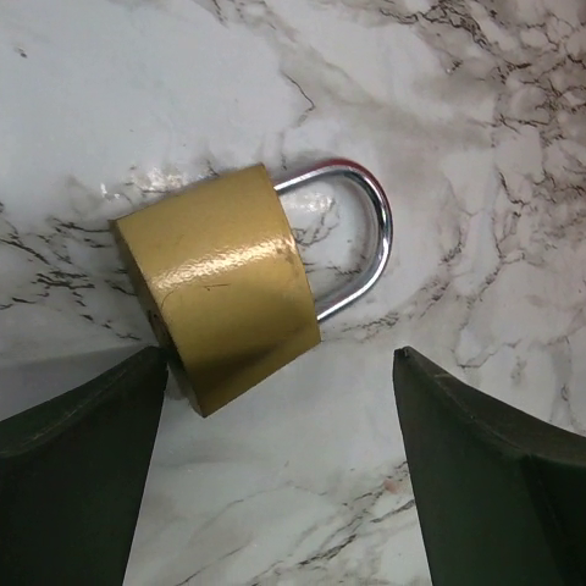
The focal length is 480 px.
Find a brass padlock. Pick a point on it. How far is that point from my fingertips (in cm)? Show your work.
Where the fingertips would meet: pixel (278, 359), depth ~ 14.9 cm
Brass padlock: pixel (213, 259), depth ~ 13.8 cm
Ahead = object depth - fingertip depth = 13.8 - 14.9 = -1.1 cm
Right of the fingertips ~ -1.8 cm
Down from the fingertips ~ -3.0 cm
Distance = sqrt(ahead**2 + right**2 + down**2) = sqrt((-1.1)**2 + (-1.8)**2 + (-3.0)**2) = 3.7 cm
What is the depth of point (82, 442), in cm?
9.2
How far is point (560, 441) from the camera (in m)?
0.076
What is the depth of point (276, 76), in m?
0.163
